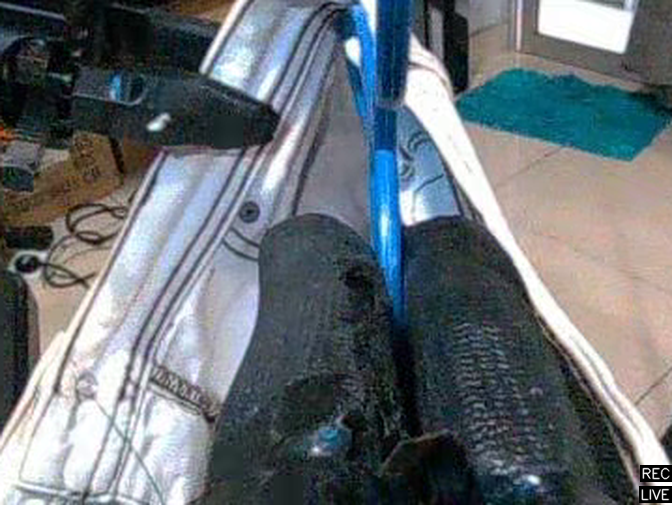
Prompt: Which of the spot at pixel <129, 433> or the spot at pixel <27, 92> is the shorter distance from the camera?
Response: spot at pixel <129, 433>

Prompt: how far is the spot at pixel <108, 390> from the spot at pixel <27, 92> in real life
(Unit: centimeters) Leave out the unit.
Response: 10.6

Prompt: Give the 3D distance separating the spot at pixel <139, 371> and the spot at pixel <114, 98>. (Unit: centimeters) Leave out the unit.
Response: 8.3

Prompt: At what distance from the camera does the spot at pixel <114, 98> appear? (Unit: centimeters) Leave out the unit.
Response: 22.6

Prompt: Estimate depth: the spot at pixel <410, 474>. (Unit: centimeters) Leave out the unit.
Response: 6.2

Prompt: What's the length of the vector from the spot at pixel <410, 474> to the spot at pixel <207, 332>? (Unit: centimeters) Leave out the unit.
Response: 15.9

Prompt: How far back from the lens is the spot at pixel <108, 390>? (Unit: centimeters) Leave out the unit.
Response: 19.9

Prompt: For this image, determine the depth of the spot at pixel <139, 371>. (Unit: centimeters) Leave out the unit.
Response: 20.5

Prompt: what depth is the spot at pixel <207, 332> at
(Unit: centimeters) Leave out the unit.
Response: 21.5

